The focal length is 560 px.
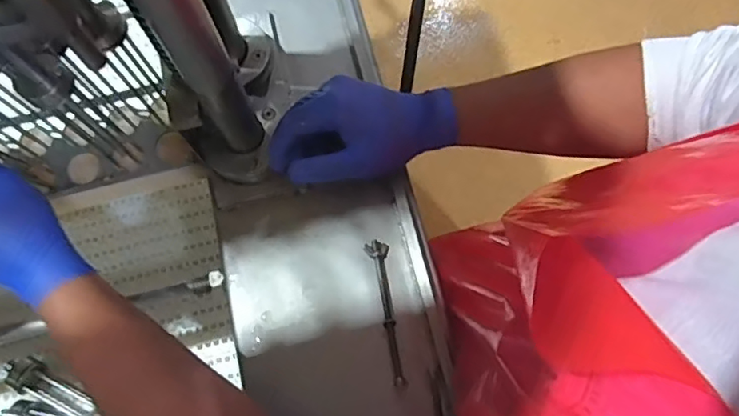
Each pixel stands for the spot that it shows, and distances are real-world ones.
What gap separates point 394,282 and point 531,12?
149.4cm

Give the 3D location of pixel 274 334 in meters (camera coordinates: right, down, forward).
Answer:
(-0.082, 0.109, 0.487)

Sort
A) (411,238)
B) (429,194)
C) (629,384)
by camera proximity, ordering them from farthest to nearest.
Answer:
(429,194) → (411,238) → (629,384)

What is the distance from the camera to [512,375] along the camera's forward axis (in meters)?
0.286

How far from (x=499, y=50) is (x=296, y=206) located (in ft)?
4.465

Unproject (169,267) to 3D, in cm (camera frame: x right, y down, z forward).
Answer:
(-23.4, 7.0, 66.2)

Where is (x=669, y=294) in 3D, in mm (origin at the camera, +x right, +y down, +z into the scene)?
(131, 37, 246)

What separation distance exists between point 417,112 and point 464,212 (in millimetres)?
1033

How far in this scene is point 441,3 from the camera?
68.38 inches

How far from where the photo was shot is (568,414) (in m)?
0.235

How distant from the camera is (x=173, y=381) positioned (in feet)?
1.296

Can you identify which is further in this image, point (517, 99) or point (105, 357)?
point (517, 99)

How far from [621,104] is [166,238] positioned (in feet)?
1.676

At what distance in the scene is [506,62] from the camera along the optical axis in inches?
67.20

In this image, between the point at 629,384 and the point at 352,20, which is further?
the point at 352,20

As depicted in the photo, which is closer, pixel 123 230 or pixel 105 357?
pixel 105 357

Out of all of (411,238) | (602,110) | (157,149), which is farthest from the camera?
(157,149)

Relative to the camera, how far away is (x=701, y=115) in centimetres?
40.5

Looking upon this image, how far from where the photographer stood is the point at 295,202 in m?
0.521

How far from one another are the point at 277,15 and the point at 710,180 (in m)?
0.452

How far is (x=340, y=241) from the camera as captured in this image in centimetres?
50.7

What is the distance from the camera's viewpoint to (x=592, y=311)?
24.3 centimetres

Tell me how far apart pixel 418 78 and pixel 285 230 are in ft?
3.961
